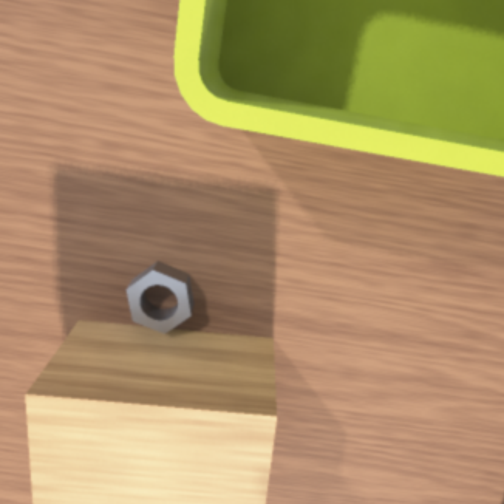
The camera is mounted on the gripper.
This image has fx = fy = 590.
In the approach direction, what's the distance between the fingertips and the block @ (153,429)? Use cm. 10.4 centimeters from the fingertips.
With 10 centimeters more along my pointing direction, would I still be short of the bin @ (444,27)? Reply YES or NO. YES
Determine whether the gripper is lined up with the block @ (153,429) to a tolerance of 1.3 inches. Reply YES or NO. NO
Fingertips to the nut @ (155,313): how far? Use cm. Around 17.4 centimeters to the nut @ (155,313).
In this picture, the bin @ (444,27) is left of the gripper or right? Should be right.
